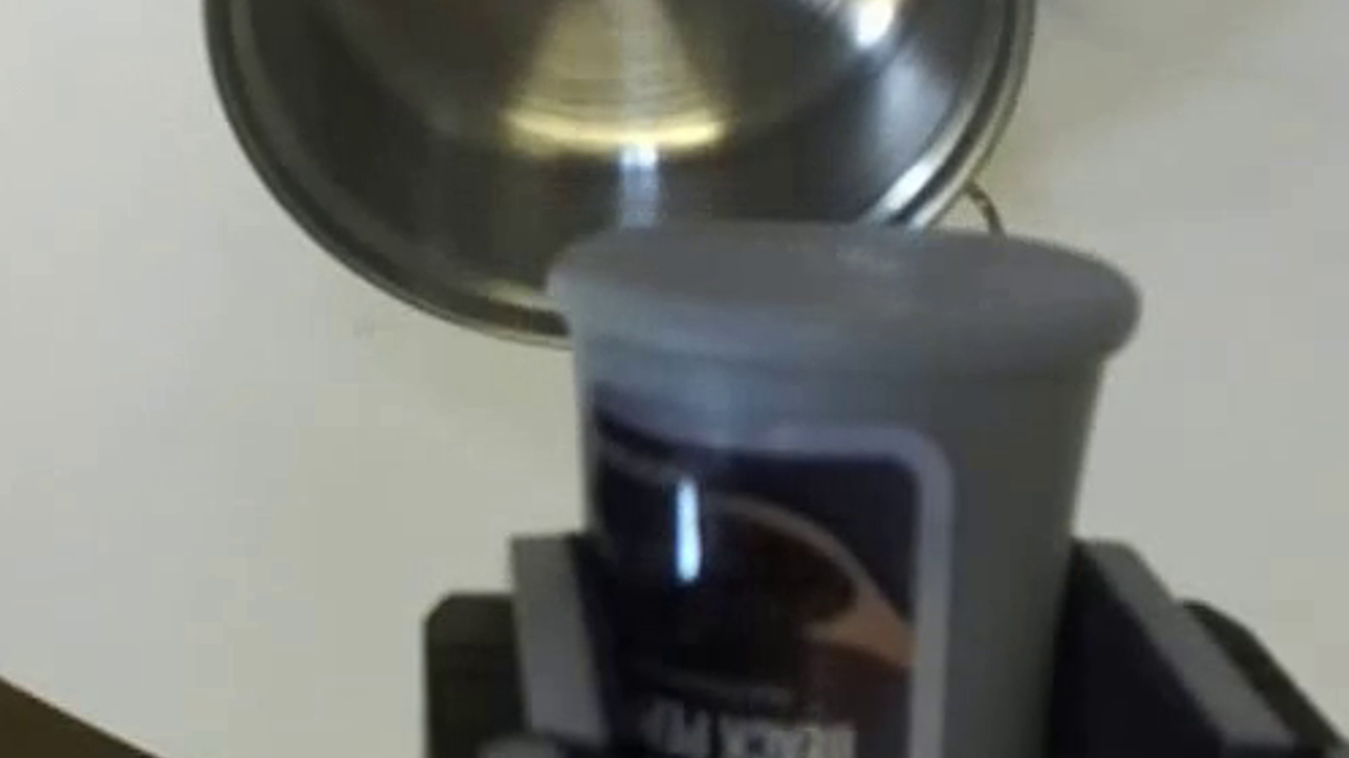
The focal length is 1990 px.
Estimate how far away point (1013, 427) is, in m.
0.15
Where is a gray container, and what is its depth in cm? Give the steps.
Pixel: (826, 639)
Edges: (515, 582), (1047, 689)
Apparent size = sqrt((1047 - 515)^2 + (689 - 582)^2) = 543 px
Real size: about 4.3 cm
Distance = focal length * real size / apparent size = 1990 * 4.3 / 543 = 15.8 cm
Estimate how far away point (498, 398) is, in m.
0.34
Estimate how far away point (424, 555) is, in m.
0.37
